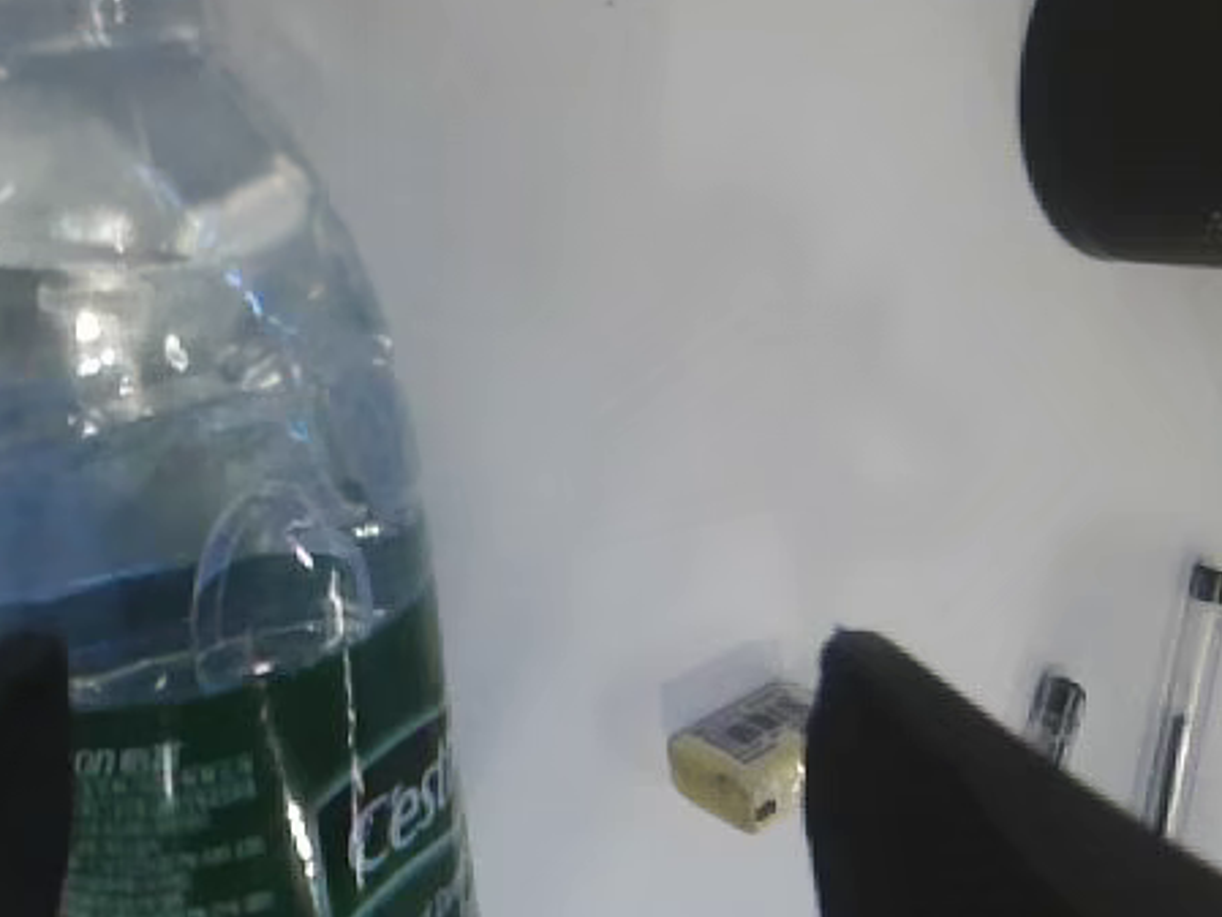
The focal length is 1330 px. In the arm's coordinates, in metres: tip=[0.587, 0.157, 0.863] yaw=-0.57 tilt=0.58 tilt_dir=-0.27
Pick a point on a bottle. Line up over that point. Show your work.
Bottle: at (164, 463)
Where the gripper would land: (275, 607)
Offset right in the image ≈ -0.010 m
Offset up in the image ≈ 0.016 m
Image right, in the arm's axes = (cos(yaw), sin(yaw)) = (cos(-0.57), sin(-0.57)) = (0.842, -0.540)
Image up, in the arm's axes = (-sin(yaw), cos(yaw)) = (0.540, 0.842)
Move = offset right × image right + offset up × image up = -0.010 × (0.842, -0.540) + 0.016 × (0.540, 0.842) = (0.000, 0.019) m
Goal = tip + move = (0.587, 0.157) + (0.000, 0.019) = (0.587, 0.176) m
Length of the move = √(0.000² + 0.019²) = 0.019 m
Lined up already (within 0.02 m)? 0.019 < 0.02, so yes
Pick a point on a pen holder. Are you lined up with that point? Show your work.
Pen holder: at (1158, 34)
Where the gripper would land: (275, 607)
Offset right in the image ≈ 0.204 m
Offset up in the image ≈ 0.069 m
Image right, in the arm's axes = (cos(yaw), sin(yaw)) = (cos(-0.57), sin(-0.57)) = (0.842, -0.540)
Image up, in the arm's axes = (-sin(yaw), cos(yaw)) = (0.540, 0.842)
Move = offset right × image right + offset up × image up = 0.204 × (0.842, -0.540) + 0.069 × (0.540, 0.842) = (0.209, -0.052) m
Goal = tip + move = (0.587, 0.157) + (0.209, -0.052) = (0.796, 0.105) m
Length of the move = √(0.209² + (-0.052)²) = 0.215 m
Lined up (within 0.02 m)? 0.215 ≥ 0.02, so no
